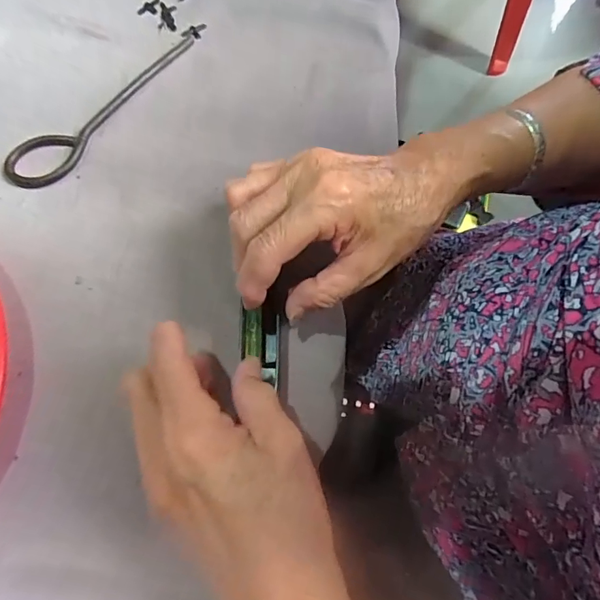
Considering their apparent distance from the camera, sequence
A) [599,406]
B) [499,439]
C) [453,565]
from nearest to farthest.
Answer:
[599,406], [499,439], [453,565]

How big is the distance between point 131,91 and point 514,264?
30.8cm

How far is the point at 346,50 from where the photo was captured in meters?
0.36

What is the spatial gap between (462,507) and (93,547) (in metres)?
0.21

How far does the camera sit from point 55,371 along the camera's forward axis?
0.28 meters

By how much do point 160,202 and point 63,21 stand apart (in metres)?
0.20

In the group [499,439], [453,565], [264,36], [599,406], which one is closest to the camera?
[599,406]

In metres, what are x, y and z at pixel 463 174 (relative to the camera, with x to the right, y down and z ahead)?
(0.090, -0.069, 0.242)

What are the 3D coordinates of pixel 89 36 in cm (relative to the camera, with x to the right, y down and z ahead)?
(-17.2, -21.5, 36.0)

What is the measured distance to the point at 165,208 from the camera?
1.012 ft

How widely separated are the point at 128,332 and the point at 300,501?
0.17 meters

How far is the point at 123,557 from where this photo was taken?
240 millimetres

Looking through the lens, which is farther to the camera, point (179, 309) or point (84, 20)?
point (84, 20)

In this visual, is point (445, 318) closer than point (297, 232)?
No

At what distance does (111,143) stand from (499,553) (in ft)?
1.22

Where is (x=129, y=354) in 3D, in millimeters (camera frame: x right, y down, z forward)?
(-110, 35, 279)

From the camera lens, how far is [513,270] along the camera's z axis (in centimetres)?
29.0

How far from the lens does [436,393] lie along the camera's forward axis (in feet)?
0.92

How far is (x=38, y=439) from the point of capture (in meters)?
0.26

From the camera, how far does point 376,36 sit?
36.1cm

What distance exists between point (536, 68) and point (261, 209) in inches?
43.88

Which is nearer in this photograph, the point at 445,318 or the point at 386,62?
the point at 445,318

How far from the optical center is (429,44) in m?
1.07
